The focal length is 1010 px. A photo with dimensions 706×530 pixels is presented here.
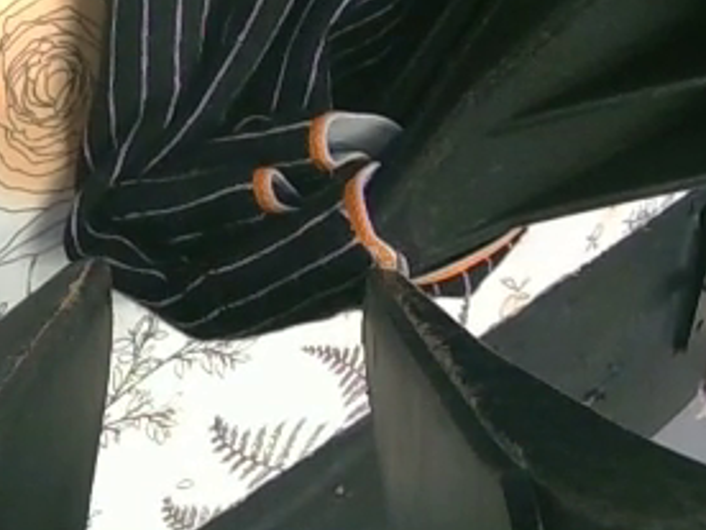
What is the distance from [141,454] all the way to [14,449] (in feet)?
0.39

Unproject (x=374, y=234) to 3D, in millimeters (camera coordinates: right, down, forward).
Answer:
(3, -5, 162)

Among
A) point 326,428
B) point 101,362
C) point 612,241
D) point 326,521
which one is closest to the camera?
point 101,362

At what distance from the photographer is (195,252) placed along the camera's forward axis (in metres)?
0.16

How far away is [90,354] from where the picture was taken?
12.9 cm

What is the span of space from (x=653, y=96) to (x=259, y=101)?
0.208ft

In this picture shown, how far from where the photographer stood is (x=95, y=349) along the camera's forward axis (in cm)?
13.4

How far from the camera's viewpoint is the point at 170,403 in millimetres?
206

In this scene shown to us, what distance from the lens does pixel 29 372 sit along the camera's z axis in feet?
0.32

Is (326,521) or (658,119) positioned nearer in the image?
(658,119)

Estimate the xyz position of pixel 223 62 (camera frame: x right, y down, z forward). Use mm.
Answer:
(-20, -31, 152)

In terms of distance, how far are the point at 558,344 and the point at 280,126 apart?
226mm

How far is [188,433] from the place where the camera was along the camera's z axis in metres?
0.21

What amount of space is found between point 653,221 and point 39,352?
12.37 inches

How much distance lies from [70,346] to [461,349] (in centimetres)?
4.4

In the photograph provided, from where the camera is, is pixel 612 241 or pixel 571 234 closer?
pixel 571 234

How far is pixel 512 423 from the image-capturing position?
9.1 cm

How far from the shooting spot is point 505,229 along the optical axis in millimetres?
182

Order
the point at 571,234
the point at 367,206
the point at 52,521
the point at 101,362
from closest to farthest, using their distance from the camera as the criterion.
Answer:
1. the point at 52,521
2. the point at 101,362
3. the point at 367,206
4. the point at 571,234

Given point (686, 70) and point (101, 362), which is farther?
point (686, 70)

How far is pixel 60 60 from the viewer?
15.2 cm

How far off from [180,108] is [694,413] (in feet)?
1.42

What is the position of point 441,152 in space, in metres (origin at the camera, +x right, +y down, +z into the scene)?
(0.014, -0.018, 0.161)
